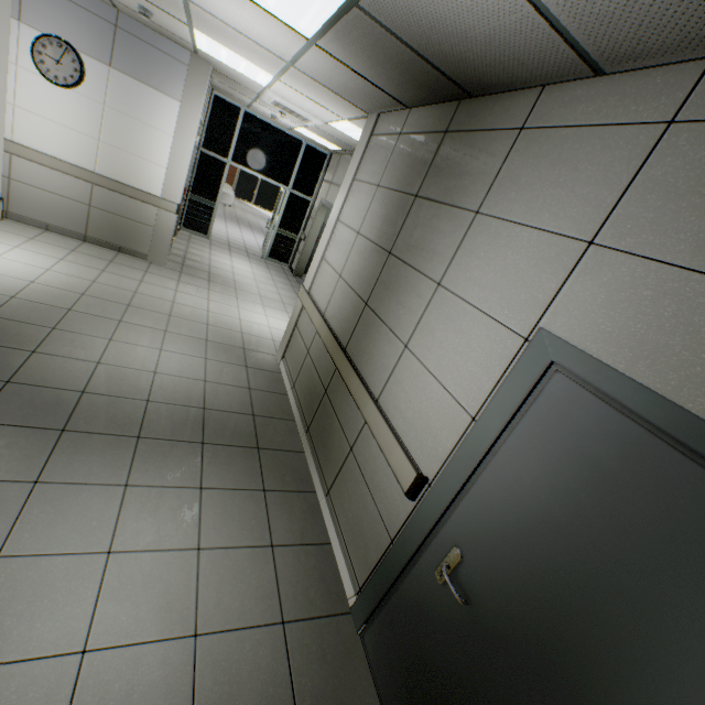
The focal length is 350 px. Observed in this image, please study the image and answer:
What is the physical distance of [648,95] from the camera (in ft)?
4.79

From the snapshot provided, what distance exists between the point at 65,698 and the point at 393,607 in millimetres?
1576

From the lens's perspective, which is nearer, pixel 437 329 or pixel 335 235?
pixel 437 329

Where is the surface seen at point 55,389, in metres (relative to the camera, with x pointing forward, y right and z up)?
(2.98, -2.51, -0.31)

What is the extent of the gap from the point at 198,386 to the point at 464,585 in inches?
124

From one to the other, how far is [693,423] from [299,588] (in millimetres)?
2342

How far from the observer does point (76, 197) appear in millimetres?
5629

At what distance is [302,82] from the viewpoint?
4.03 m

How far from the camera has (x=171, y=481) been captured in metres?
2.67

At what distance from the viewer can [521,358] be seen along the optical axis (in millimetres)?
1672

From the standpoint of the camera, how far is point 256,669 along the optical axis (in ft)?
6.22

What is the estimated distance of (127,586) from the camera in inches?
77.9

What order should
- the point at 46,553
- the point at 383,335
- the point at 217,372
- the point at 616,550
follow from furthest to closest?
the point at 217,372 > the point at 383,335 > the point at 46,553 > the point at 616,550

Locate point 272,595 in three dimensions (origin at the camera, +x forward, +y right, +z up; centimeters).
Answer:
(226, -51, -156)

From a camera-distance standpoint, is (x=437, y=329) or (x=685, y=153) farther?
(x=437, y=329)

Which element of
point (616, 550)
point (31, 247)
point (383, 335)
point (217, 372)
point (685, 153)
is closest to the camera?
point (616, 550)

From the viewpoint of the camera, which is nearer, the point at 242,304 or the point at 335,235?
the point at 335,235

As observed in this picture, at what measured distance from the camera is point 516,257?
186 cm

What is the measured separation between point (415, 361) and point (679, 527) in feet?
4.95

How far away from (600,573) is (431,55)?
2777 mm

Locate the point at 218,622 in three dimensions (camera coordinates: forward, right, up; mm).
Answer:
(2008, -762, -1540)

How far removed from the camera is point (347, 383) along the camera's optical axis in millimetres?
3059

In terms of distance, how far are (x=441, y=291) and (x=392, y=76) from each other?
1.80m
